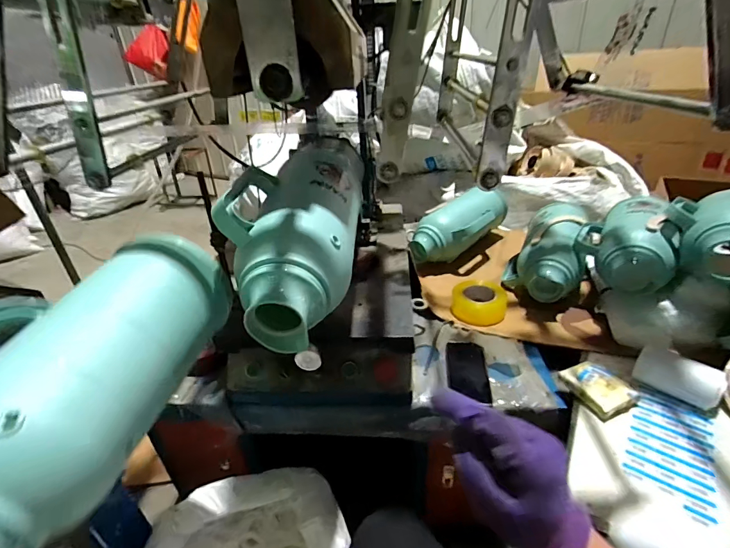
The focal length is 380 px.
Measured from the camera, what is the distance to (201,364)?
78.6 cm

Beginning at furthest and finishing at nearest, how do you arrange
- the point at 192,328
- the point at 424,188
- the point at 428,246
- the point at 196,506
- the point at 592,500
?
the point at 424,188 > the point at 428,246 > the point at 196,506 > the point at 592,500 > the point at 192,328

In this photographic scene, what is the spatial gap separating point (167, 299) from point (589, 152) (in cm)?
205.6

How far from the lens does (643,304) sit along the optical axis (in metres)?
0.75

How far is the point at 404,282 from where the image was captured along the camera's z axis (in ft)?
2.64

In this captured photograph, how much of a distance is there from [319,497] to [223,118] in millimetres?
803

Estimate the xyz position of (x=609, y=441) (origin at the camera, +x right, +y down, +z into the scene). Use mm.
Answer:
(386, 265, 603)

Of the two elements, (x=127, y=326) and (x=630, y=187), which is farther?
(x=630, y=187)

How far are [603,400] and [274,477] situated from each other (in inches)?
23.50

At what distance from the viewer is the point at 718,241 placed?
687 millimetres

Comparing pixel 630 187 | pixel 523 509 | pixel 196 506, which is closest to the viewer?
pixel 523 509

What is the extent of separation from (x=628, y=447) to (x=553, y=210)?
0.66m

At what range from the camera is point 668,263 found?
748 mm

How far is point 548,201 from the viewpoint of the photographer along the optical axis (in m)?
1.32

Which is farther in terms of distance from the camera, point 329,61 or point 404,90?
point 329,61

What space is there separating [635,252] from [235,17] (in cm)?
80.9

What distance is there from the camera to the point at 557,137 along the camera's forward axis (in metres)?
2.01

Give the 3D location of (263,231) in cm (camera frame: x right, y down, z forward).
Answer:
(-11.8, -4.9, 44.6)

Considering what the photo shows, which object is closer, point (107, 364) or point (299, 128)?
point (107, 364)

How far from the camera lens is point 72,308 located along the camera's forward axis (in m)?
0.38

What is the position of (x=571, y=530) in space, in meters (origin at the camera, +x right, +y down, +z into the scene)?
(0.156, 0.194, 0.288)

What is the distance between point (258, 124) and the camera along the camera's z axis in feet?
3.63

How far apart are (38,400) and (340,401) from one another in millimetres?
500
